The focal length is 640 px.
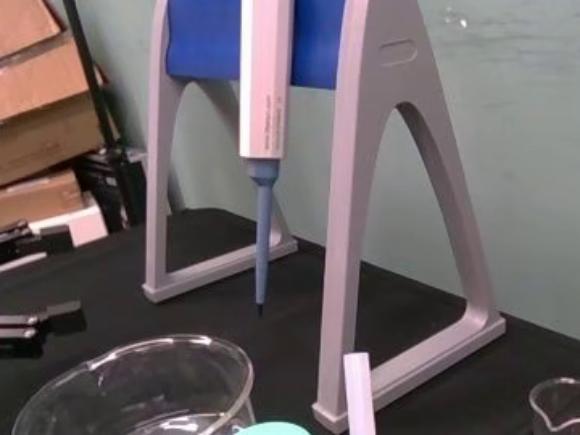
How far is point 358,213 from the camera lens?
14.55 inches

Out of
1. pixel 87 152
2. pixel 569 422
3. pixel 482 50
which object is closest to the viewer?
pixel 569 422

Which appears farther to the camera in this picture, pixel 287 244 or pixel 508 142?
pixel 508 142

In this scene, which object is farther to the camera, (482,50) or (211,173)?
(211,173)

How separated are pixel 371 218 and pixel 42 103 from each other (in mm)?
1075

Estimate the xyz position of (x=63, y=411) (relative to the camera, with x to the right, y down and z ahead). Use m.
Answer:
(-0.096, 0.083, 0.279)

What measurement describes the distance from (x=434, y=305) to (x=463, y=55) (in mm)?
392

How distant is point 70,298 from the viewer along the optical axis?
66.3 cm

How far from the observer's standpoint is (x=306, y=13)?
0.400 meters

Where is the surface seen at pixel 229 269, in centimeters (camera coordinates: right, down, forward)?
(-6.0, 5.4, 65.3)

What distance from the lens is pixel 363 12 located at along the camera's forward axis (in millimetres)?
344

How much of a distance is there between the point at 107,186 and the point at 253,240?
113.6cm

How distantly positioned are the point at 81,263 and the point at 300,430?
582mm

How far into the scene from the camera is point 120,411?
0.975ft

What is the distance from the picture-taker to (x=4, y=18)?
173.4 cm

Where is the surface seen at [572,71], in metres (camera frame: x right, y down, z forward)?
(0.305, -0.159, 0.665)

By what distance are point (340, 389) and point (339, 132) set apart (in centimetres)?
15.7

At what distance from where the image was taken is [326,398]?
0.397m

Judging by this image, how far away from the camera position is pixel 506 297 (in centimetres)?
85.4

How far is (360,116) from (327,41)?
0.200 feet

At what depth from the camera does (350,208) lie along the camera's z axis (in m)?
0.365

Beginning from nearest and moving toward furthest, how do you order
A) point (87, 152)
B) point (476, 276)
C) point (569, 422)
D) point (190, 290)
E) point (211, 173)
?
point (569, 422), point (476, 276), point (190, 290), point (211, 173), point (87, 152)

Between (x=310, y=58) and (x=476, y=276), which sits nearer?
(x=310, y=58)
